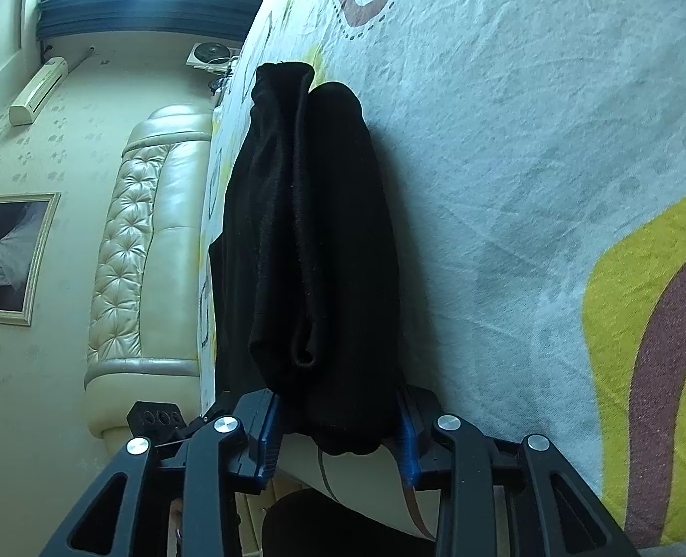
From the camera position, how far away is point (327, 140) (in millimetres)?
110

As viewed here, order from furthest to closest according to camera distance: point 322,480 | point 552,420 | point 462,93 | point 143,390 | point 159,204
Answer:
1. point 159,204
2. point 143,390
3. point 322,480
4. point 462,93
5. point 552,420

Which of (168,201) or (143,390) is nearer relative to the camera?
(143,390)

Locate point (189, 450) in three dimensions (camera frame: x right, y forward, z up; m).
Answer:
(-0.040, 0.062, -0.044)

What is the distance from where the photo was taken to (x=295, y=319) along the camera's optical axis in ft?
0.317

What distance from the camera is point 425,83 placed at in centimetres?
11.0

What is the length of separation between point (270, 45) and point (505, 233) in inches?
23.98

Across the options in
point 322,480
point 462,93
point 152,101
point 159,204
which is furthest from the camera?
point 152,101

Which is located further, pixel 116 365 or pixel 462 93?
pixel 116 365

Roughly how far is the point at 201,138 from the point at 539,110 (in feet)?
5.851

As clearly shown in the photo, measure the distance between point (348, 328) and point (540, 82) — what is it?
9.9 centimetres

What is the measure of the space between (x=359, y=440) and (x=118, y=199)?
171.5cm

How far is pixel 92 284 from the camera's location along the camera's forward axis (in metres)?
1.214

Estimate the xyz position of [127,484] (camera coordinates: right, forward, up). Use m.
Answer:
(-0.051, 0.045, -0.047)

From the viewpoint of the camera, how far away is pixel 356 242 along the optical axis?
98 millimetres

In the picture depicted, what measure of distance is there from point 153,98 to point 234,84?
1.348 metres

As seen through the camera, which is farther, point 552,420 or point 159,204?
point 159,204

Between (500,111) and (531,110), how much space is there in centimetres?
1.2

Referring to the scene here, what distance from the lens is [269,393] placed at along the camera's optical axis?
95mm

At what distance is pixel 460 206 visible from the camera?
0.316 ft

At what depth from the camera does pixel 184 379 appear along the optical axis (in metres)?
1.002

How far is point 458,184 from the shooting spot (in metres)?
0.097

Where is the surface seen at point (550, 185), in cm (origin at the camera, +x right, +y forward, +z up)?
(5.7, 6.7, 2.6)
